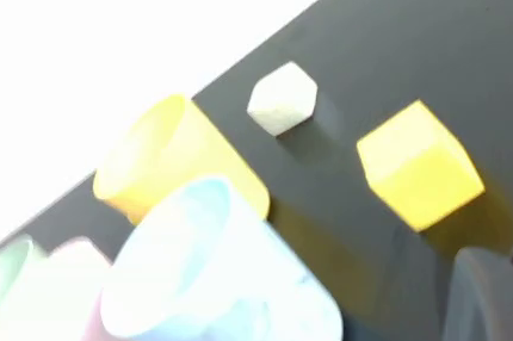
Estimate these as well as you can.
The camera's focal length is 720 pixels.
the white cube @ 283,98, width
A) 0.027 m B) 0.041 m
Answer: B)
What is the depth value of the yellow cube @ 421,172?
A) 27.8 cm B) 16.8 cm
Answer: A)
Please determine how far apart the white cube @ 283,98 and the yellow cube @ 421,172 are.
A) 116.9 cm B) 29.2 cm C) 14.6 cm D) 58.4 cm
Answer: C)
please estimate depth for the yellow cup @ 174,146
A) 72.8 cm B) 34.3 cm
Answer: B)
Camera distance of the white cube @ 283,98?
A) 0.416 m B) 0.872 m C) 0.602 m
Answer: A)
